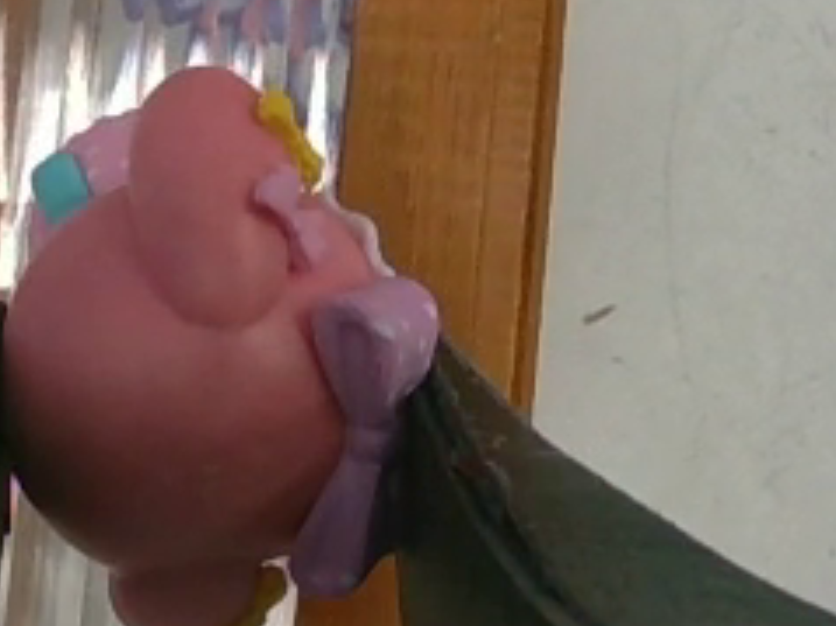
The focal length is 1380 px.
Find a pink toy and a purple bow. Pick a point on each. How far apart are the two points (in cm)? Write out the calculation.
Pink toy: pixel (222, 347), depth ≈ 12.7 cm
Purple bow: pixel (376, 337), depth ≈ 12.6 cm
Difference across the image ≈ 1.4 cm
Depth difference = 12.7 − 12.6 = 0.1 cm
Distance = √(difference across the image² + depth difference²) = √(1.4² + 0.1²) = 1.4 cm
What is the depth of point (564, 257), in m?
0.480
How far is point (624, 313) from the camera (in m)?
0.480
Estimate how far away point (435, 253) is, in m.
0.182
